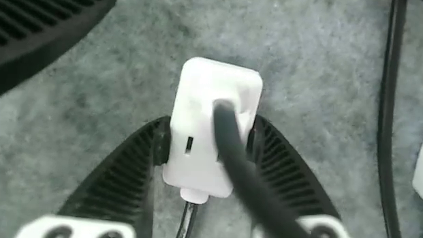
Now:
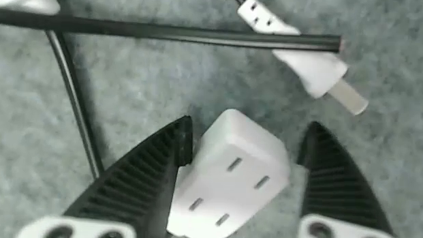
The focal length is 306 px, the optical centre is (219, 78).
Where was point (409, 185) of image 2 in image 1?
out of view
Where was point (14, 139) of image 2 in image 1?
[313, 96]
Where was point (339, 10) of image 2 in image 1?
out of view
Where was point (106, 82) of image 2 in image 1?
[416, 59]
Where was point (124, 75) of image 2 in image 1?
out of view
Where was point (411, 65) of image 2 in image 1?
out of view
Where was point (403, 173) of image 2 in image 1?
out of view
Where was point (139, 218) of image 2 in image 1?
on the gripper
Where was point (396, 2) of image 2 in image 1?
out of view
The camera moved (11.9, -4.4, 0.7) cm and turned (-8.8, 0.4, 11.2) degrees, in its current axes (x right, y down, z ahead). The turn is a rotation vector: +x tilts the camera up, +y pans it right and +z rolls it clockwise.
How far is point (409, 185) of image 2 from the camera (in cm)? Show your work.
Same point in image 1: out of view, so can't triangulate
Depth ≈ 13.7 cm
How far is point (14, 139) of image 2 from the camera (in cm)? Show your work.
Same point in image 1: (313, 96)
Lens distortion: small
With the camera's turn undone = (313, 96) rotated by (8.8, -0.4, -11.2) degrees = (308, 31)
Shift in x = 308 − 14 = 294 px
Pixels from centre = 308 − 219 = 89 px
Depth = (focal length × move right − pixels from centre × move ahead) / shift = (306 × 11.9 − 89 × 0.7) / 294 = (3641.4 − 62.3) / 294 = 3579.1 / 294 = 12.2 cm
